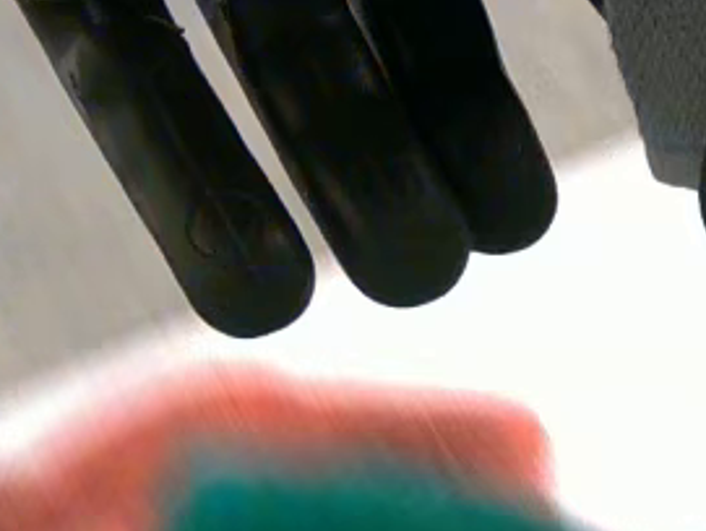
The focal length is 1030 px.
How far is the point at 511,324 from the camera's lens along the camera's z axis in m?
0.519

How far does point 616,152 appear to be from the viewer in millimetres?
644

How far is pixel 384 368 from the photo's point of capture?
525mm

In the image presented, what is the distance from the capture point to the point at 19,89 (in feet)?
1.943

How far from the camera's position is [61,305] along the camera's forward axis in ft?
2.068

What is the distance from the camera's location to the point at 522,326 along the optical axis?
513 millimetres

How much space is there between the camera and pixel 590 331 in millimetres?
482

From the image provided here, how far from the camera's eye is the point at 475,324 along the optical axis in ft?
1.754

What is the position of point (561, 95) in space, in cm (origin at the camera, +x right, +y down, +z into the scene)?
(13.0, -10.6, 62.8)

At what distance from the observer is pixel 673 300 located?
1.572 ft
